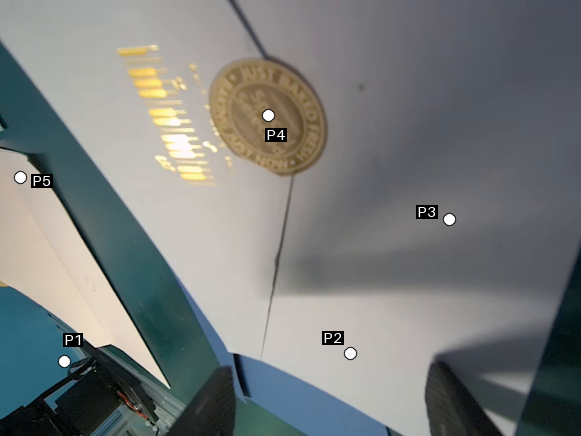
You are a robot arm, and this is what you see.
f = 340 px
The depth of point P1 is 79.4 cm.
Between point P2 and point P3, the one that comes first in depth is point P3.
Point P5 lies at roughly 28.4 cm from the camera.
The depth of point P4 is 8.1 cm.
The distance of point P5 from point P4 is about 28.5 cm.
